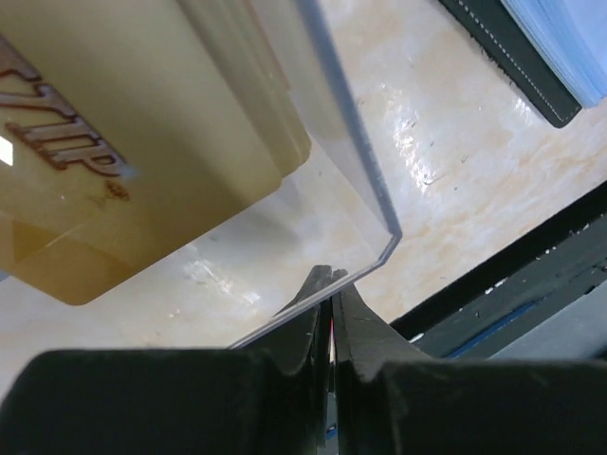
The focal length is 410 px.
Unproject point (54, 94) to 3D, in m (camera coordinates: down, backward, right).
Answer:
(-0.020, -0.063, -0.037)

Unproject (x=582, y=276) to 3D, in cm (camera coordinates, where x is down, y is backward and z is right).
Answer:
(3.8, -30.3, 21.7)

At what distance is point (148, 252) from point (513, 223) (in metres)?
0.196

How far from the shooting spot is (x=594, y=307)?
38.4 centimetres

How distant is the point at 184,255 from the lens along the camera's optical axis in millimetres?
142

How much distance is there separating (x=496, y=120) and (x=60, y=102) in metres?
0.147

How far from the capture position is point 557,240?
0.842ft

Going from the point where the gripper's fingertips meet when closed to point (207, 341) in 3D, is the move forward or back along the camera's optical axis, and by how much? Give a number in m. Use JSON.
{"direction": "forward", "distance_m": 0.034}

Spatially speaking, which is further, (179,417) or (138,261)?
(138,261)

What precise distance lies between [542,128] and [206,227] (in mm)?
154

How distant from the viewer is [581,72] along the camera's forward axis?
0.454ft

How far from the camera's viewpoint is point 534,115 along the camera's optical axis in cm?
16.2

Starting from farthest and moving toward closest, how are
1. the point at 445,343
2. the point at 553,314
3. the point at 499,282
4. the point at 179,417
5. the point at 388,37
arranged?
the point at 553,314 → the point at 445,343 → the point at 499,282 → the point at 388,37 → the point at 179,417

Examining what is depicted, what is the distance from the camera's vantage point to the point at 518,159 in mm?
178

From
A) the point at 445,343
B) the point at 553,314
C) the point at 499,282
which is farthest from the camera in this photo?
the point at 553,314

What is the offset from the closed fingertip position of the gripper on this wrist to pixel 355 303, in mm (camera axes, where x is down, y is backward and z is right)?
(1, 41, 4)

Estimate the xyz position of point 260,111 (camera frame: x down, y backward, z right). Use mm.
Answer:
(-22, -79, -8)

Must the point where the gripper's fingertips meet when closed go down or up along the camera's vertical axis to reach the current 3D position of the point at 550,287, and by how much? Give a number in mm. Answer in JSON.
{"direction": "down", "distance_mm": 26}

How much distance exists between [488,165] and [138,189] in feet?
0.484

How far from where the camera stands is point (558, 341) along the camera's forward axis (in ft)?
1.370

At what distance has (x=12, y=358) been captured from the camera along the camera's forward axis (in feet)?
0.476

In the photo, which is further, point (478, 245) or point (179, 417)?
point (478, 245)

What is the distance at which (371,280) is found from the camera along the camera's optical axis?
0.658ft

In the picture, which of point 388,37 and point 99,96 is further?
point 388,37

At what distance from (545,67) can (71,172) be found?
14.5cm

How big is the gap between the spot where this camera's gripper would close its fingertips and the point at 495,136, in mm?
90

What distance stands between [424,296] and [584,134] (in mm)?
116
